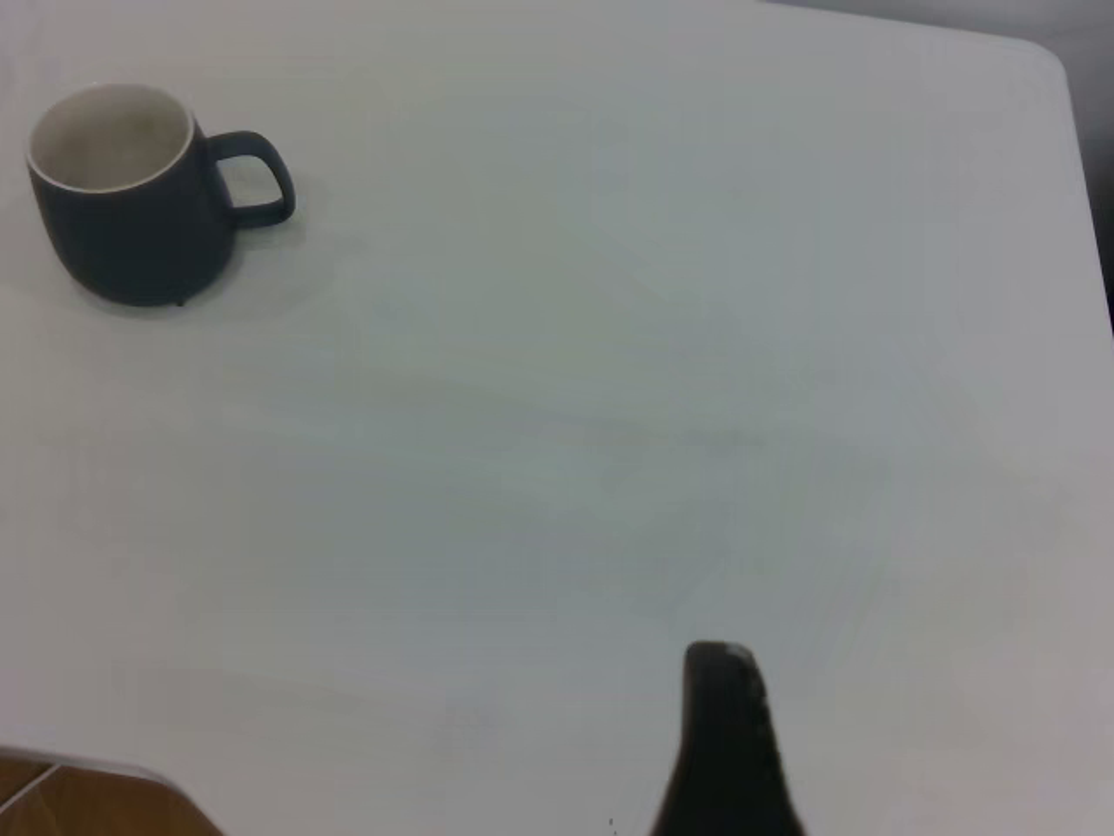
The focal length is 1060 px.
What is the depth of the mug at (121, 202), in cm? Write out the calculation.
Real size ≈ 9.7 cm
Edge pixels: (60, 255), (203, 134)
Size in the image = √((203 - 60)² + (255 - 134)²) = 187 px
Distance from the camera = focal length · real size / size in the image = 1060 · 9.7 / 187 = 55.0 cm
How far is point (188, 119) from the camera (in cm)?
51.7
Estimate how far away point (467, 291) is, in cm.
57.8
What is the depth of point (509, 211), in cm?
60.9
